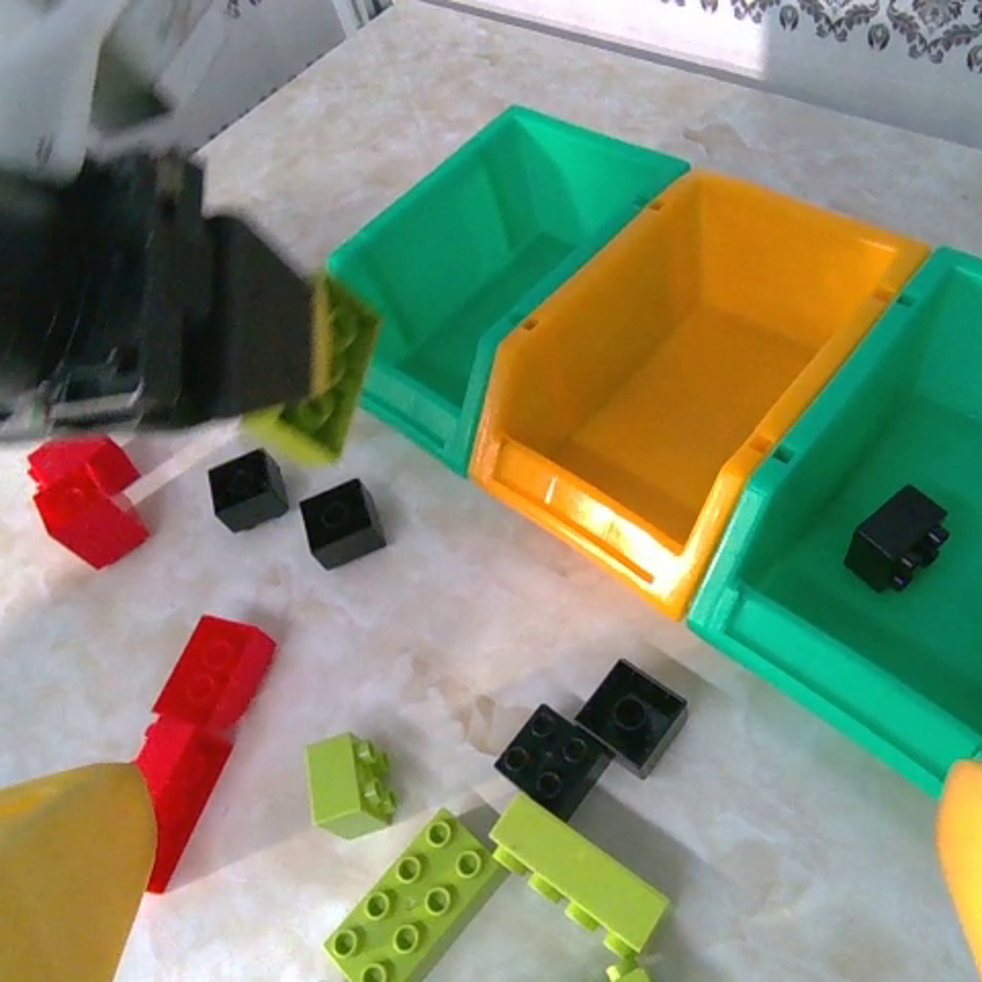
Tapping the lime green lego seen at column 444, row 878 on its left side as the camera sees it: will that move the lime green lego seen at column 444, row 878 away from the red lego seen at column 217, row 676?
Yes
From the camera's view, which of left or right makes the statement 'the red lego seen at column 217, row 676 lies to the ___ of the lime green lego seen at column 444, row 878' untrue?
Right
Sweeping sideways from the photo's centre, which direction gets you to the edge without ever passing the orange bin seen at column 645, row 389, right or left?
Left
